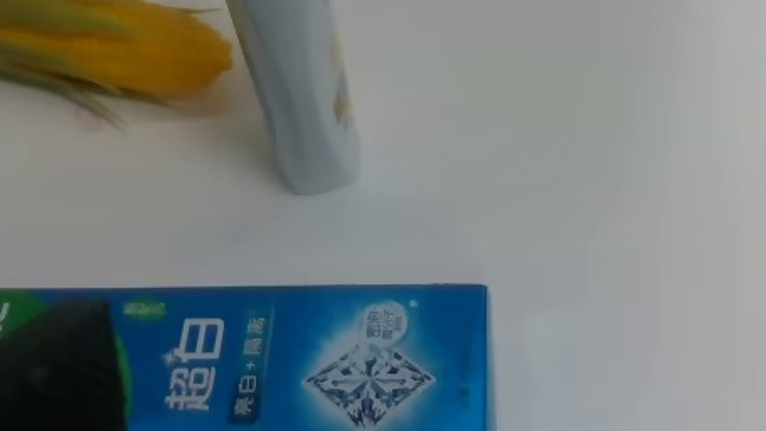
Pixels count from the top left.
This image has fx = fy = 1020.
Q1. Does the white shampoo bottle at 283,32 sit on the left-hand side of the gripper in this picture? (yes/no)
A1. yes

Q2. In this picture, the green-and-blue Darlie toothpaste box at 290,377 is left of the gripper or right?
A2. left

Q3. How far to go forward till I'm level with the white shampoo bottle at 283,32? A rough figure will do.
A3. 23cm

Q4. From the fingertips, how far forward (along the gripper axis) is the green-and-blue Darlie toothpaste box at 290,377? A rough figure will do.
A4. 19cm

